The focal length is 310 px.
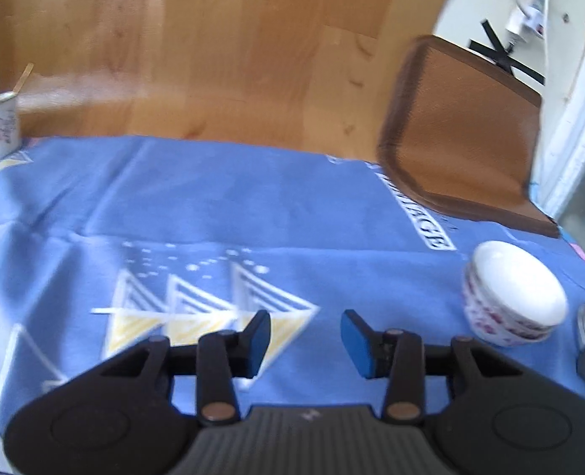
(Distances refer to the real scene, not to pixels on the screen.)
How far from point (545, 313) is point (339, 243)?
0.608 feet

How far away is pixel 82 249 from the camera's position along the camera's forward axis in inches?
8.06

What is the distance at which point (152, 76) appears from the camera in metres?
0.398

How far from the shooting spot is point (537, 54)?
1.321ft

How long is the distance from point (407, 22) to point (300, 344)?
1.564 feet

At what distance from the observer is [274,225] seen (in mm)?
276

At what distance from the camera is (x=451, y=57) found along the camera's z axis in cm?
39.9

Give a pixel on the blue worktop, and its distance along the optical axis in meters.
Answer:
(218, 208), 0.281 meters

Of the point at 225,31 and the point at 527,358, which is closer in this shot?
the point at 527,358

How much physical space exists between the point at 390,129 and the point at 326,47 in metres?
0.165

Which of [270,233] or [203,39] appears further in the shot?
[203,39]

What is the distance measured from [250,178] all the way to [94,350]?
240 millimetres

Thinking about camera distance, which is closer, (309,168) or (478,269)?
(478,269)

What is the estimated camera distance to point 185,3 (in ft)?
1.102

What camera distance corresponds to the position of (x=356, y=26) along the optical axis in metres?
0.386

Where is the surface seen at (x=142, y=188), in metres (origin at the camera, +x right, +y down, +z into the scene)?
(-0.149, -0.049, 0.283)

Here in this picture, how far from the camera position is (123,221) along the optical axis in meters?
0.240

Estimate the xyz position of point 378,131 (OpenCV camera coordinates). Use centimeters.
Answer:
(13.8, -17.4, 47.9)
